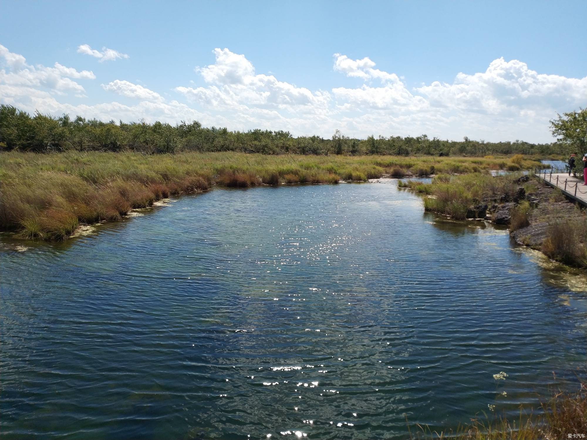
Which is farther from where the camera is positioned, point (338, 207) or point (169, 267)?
point (338, 207)

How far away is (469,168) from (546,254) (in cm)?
4312

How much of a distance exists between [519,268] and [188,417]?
12043 mm

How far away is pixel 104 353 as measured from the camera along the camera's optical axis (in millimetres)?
7250

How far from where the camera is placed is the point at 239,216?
2166cm

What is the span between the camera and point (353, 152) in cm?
7869

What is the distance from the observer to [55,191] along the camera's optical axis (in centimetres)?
1758

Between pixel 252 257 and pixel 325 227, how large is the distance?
20.7 ft

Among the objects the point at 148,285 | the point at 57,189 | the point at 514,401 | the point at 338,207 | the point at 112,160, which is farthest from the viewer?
the point at 112,160

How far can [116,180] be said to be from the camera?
23.1 m

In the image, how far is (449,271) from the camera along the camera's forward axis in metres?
12.8

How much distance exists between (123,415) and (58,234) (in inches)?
470

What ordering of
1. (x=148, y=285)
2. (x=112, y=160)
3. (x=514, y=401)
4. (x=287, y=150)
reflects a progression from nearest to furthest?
(x=514, y=401) → (x=148, y=285) → (x=112, y=160) → (x=287, y=150)

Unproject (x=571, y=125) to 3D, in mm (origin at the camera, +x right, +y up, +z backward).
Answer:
(19738, 6684, -27469)

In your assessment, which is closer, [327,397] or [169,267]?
[327,397]

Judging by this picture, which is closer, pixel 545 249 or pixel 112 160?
pixel 545 249

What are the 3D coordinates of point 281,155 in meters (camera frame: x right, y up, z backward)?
(-1.87, 9.89, -59.38)

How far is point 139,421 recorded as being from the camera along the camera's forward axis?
5488mm

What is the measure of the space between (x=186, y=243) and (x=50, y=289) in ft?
18.6

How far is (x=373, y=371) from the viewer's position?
688cm

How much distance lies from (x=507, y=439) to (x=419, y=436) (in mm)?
1118

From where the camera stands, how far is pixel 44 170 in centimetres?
2198

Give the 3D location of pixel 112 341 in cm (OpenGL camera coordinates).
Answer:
(-360, -242, -770)
